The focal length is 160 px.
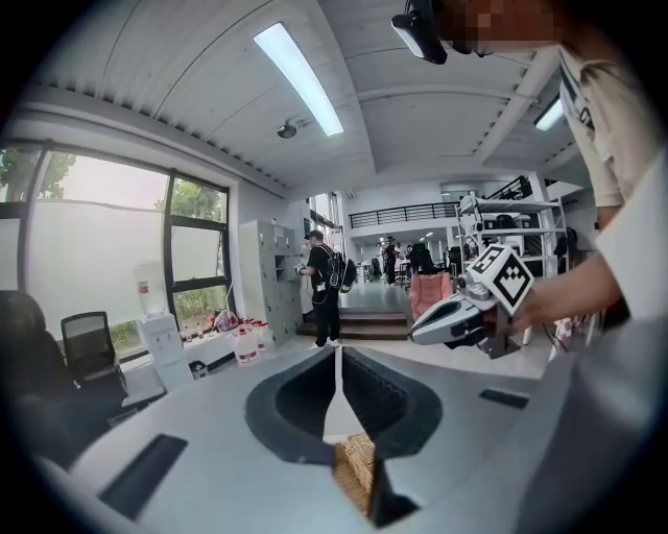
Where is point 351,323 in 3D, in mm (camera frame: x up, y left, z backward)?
(-956, -256, -2608)

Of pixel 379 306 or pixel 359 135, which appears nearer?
pixel 359 135

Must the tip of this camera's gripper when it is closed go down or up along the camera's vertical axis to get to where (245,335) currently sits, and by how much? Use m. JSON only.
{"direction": "down", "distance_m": 0.716}

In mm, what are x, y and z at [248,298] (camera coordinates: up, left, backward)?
(-446, 1276, -2106)

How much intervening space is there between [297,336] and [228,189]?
110.19 inches

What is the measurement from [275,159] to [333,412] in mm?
3342

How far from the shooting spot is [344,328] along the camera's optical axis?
8.201 feet

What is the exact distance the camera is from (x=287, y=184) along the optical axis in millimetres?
3032

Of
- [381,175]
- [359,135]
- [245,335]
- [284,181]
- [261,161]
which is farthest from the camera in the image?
[284,181]

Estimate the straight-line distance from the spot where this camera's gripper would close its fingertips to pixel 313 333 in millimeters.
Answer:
2650

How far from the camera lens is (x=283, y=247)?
8.203 feet

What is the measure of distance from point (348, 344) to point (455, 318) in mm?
2215

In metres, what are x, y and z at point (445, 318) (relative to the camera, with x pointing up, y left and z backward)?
(-0.075, -0.162, -0.201)

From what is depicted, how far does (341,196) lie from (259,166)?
2.820 meters

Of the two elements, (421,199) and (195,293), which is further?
(421,199)

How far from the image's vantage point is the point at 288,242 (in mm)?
2640

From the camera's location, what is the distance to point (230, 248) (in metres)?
2.216

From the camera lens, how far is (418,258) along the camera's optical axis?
3483 mm

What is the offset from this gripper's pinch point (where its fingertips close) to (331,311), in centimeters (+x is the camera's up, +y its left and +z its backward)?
(-50.3, 7.1, -187.7)

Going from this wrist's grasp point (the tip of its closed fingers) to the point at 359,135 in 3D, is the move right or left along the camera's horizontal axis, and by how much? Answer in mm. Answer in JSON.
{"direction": "right", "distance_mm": 317}

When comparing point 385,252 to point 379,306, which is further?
point 385,252

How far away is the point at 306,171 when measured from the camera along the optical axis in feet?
8.728

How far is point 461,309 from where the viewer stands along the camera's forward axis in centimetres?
19.4

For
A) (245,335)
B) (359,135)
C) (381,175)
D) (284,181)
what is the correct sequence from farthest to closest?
(284,181) > (381,175) > (359,135) > (245,335)

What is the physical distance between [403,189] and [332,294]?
4.186 meters

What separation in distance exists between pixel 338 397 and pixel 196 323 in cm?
197.1

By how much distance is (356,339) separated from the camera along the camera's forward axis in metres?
2.275
